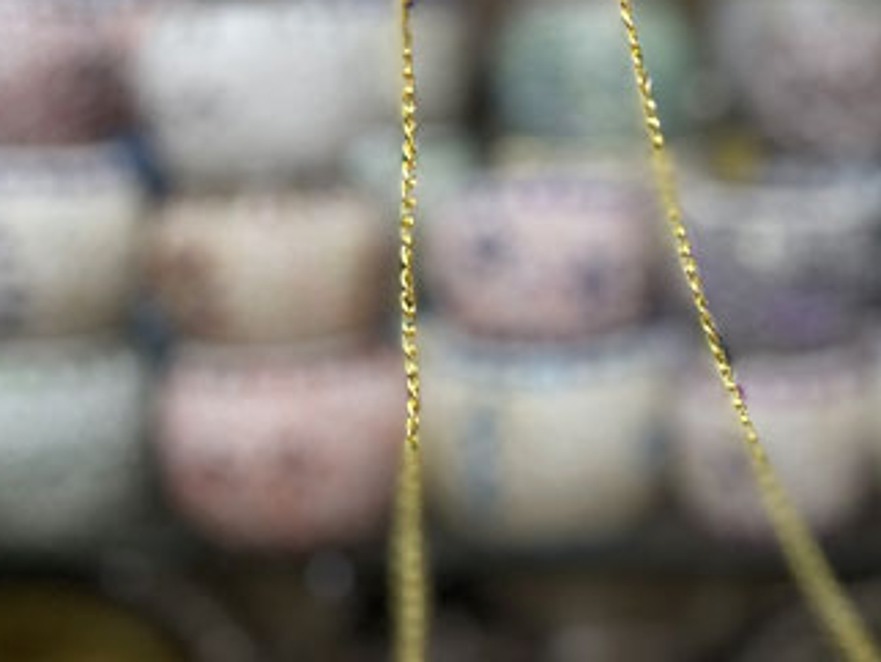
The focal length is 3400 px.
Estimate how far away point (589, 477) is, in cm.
123.3
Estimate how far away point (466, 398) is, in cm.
122.1
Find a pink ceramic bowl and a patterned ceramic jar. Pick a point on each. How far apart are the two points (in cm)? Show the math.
Pink ceramic bowl: pixel (280, 444), depth ≈ 122.2 cm
Patterned ceramic jar: pixel (12, 53), depth ≈ 119.6 cm
Difference across the image ≈ 16.4 cm
Depth difference = 122.2 − 119.6 = 2.6 cm
Total distance = √(difference across the image² + depth difference²) = √(16.4² + 2.6²) = 16.6 cm
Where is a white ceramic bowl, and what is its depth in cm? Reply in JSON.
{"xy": [6, 239], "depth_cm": 120.7}
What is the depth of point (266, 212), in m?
1.206
